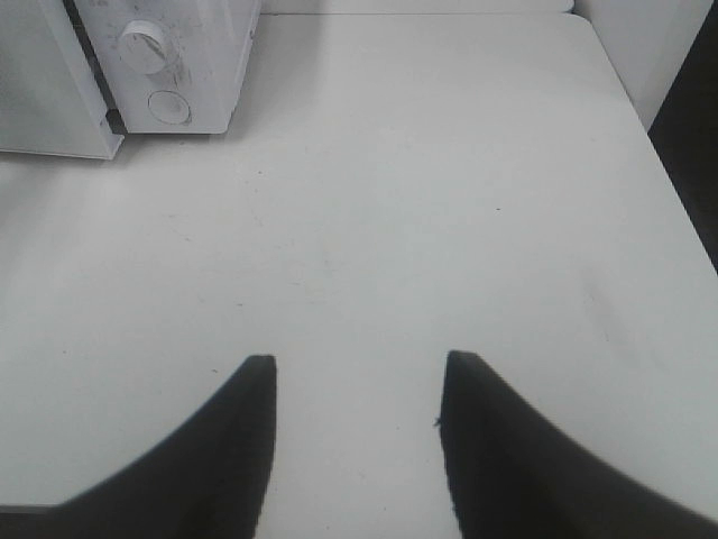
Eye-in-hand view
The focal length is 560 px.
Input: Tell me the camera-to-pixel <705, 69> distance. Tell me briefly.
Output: The depth of pixel <705, 69> is 56.1cm.
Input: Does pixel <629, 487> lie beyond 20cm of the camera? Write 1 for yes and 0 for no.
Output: 0
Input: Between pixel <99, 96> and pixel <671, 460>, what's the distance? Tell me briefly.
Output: The distance from pixel <99, 96> to pixel <671, 460> is 51.7cm.
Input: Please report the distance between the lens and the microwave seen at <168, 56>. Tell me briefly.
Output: Along the camera's viewing axis, the microwave seen at <168, 56> is 45.0cm out.
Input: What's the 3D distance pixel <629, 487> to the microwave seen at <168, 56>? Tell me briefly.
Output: The microwave seen at <168, 56> lies at a distance from pixel <629, 487> of about 45.9cm.
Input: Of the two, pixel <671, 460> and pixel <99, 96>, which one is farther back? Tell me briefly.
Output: As for pixel <671, 460> and pixel <99, 96>, the farther away is pixel <99, 96>.
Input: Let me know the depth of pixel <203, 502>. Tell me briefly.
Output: Pixel <203, 502> sits 6.7cm from the camera.
